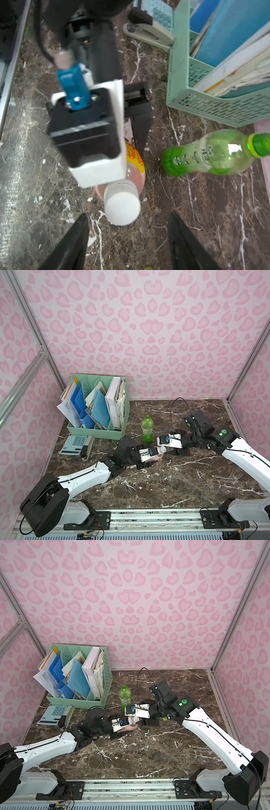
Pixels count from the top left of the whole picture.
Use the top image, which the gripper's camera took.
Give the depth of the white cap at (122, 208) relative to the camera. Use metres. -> 0.119m
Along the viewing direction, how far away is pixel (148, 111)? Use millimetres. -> 150mm
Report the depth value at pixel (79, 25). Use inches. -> 5.0in
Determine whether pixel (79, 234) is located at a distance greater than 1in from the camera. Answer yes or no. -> yes
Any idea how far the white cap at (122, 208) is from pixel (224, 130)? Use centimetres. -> 20.3cm
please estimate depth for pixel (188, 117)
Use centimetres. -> 44.6cm
